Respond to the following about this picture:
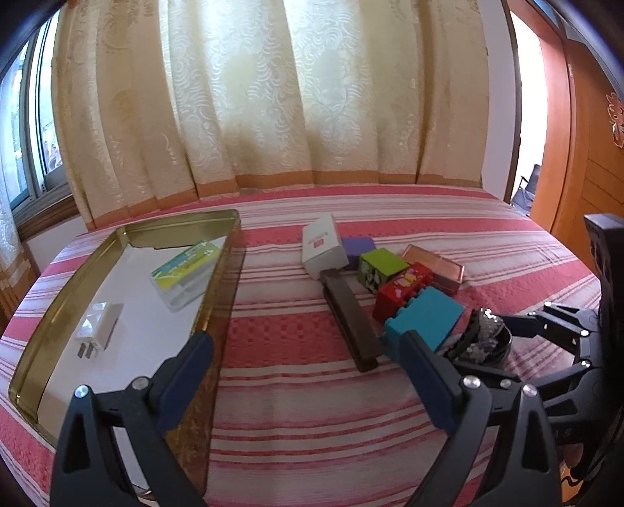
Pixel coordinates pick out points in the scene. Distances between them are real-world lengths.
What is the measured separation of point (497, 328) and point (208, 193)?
1.683 feet

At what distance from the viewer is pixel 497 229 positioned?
1.100 ft

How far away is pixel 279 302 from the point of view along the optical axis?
0.219 metres

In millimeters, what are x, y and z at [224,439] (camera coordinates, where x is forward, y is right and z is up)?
(116, -51, -110)

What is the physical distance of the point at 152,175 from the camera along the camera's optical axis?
394mm

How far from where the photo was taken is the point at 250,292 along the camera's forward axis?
0.231 m

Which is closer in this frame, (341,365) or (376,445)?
(376,445)

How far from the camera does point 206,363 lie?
0.099 metres

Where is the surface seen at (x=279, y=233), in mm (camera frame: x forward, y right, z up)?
(329, -36, 47)

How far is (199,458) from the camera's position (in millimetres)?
93

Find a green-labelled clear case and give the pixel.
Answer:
[185,273]

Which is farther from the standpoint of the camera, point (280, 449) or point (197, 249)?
point (197, 249)

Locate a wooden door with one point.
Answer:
(585, 156)

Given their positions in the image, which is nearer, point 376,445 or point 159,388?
point 159,388

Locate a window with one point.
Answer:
[23, 128]

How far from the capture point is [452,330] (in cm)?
15.6

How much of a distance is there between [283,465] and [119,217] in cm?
58.2

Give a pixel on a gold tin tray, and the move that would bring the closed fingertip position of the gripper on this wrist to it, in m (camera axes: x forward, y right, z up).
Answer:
(217,280), offset (0.044, -0.067, 0.024)

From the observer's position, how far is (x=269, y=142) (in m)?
0.411

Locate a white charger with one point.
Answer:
(100, 325)

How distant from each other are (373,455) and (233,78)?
562 mm

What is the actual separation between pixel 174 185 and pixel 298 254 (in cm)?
33.5
